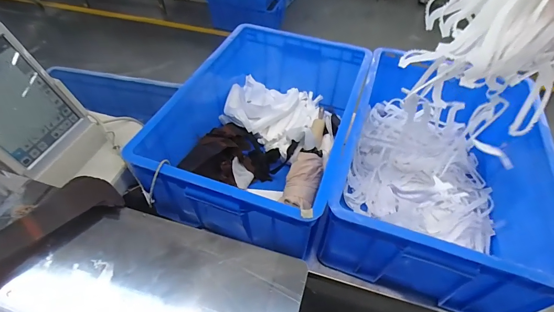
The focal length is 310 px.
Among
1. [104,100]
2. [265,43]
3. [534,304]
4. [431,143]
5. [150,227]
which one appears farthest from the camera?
[104,100]

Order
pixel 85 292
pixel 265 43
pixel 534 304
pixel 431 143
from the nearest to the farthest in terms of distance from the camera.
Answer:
pixel 85 292 < pixel 534 304 < pixel 431 143 < pixel 265 43

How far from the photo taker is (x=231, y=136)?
745 millimetres

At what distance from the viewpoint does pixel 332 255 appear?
2.003 feet

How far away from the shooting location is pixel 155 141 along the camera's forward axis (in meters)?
0.593

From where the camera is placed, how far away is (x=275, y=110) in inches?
32.23

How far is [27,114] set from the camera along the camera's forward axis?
503 millimetres

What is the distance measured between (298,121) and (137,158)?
16.46 inches

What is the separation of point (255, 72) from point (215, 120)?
21.6 cm

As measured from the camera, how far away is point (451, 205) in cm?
67.2

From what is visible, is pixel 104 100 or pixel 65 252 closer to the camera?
pixel 65 252

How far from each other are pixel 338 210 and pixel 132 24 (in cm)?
256.3

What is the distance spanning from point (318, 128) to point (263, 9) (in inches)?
63.00

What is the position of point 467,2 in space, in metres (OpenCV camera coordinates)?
(0.272, -0.218, 0.445)

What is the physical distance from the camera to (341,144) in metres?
0.562

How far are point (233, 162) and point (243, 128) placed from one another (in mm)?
85

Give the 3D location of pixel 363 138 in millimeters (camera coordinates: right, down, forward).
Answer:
(212, -42, 766)

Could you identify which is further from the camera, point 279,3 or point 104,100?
point 279,3

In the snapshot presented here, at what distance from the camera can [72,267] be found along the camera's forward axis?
336 millimetres

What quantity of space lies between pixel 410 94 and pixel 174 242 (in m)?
0.424

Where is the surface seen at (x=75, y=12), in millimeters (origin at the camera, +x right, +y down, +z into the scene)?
(-1509, -1076, 2342)

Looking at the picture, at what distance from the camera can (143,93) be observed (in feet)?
4.322

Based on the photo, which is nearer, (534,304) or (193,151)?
(534,304)
